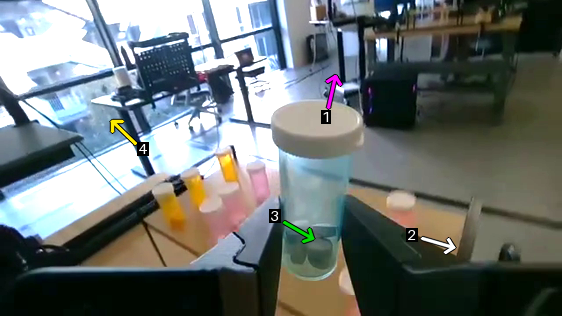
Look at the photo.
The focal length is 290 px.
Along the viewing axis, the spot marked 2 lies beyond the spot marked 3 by 0.7 feet.
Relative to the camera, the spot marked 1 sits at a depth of 15.5 feet.
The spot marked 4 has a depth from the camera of 11.2 feet.
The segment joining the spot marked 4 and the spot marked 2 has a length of 12.8 feet.
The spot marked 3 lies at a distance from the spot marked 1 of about 16.0 feet.
